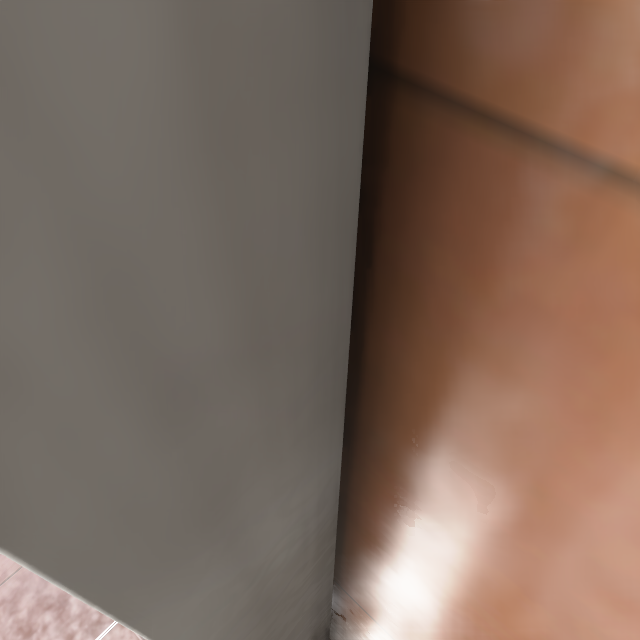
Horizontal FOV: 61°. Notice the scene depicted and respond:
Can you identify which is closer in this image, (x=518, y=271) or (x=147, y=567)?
(x=518, y=271)

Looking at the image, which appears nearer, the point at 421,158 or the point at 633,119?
the point at 633,119

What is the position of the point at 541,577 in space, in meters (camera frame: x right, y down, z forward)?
(0.088, 0.103, 0.218)

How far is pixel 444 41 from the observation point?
109mm

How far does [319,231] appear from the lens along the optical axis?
132 mm

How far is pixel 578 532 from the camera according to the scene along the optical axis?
0.591 ft

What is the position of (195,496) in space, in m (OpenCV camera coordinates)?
(-0.037, 0.052, 0.162)

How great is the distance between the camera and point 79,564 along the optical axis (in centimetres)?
13.3

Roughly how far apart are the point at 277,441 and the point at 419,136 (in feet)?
0.363

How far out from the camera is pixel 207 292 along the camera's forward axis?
0.112 m

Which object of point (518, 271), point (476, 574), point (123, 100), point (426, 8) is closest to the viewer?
point (123, 100)

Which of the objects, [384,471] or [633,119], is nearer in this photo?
[633,119]

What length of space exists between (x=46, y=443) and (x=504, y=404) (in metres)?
0.126

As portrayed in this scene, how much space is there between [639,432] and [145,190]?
127 mm

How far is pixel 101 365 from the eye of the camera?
0.329ft

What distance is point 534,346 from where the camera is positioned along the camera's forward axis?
14.3cm

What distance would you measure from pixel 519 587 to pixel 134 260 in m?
0.227

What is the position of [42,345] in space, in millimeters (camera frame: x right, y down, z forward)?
(-44, 4, 87)

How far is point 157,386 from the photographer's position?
11.7 cm

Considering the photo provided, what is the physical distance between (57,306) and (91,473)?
1.86 inches

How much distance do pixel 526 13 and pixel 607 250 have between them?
1.89 inches

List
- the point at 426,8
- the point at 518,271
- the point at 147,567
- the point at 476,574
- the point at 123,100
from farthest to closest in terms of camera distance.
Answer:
1. the point at 476,574
2. the point at 147,567
3. the point at 518,271
4. the point at 426,8
5. the point at 123,100

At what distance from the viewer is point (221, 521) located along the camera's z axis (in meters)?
0.190
